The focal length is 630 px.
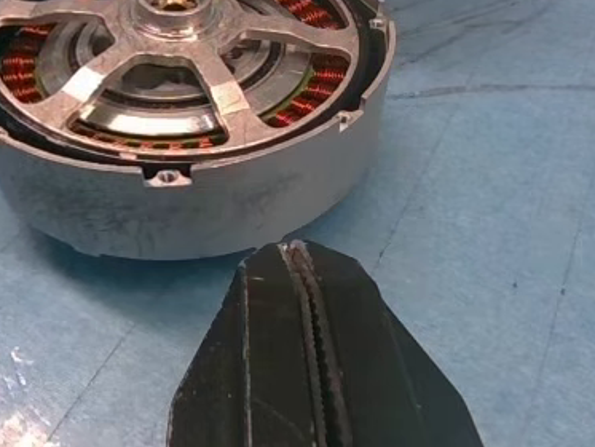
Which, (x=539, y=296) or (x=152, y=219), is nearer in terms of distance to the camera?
(x=152, y=219)

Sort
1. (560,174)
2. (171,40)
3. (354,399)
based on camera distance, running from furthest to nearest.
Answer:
(560,174)
(171,40)
(354,399)

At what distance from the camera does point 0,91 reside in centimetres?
11.9

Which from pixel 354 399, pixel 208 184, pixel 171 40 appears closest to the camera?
pixel 354 399

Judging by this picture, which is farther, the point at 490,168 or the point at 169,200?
the point at 490,168

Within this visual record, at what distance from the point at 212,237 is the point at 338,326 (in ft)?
0.168

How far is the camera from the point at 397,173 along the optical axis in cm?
15.9

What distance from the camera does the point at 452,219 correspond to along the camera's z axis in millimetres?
150

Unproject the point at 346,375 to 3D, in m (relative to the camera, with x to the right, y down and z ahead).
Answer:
(0.005, 0.016, 0.068)

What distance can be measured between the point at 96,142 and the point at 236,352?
0.192ft

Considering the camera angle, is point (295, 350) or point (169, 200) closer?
point (295, 350)

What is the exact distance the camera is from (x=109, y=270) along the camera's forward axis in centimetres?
13.5

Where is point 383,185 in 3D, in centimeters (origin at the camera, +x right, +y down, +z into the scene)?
(2.0, -0.9, 15.6)

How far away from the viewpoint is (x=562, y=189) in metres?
0.158

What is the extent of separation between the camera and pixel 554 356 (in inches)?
5.10

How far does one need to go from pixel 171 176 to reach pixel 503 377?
2.88 inches

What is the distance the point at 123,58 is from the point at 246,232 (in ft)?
0.148

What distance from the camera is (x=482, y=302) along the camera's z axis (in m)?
0.136

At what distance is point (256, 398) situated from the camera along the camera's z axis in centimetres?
6.5

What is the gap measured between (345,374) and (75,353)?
7.3 cm

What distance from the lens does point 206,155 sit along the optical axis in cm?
11.2

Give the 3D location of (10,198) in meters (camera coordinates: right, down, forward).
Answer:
(-0.059, -0.005, 0.122)

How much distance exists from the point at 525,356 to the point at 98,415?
0.082 m
